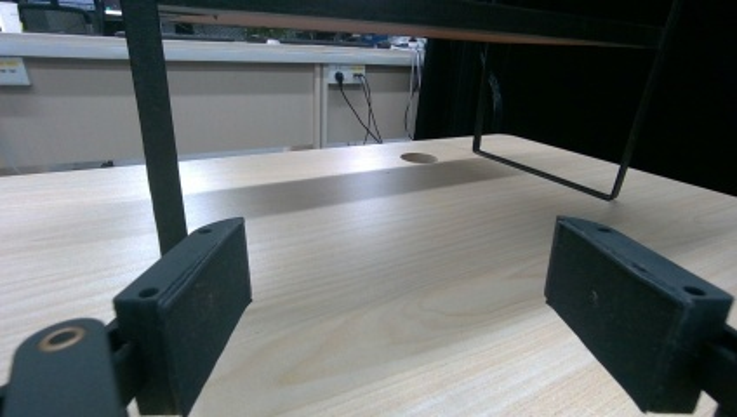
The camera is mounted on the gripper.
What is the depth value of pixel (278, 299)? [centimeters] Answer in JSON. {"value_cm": 23.5}
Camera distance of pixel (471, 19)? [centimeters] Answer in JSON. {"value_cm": 23.0}
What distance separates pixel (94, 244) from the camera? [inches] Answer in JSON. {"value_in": 11.3}
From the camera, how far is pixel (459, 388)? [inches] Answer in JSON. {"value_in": 7.0}
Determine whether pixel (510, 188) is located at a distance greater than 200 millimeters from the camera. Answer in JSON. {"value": true}
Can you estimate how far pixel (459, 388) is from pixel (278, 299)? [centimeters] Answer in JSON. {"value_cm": 11.7}
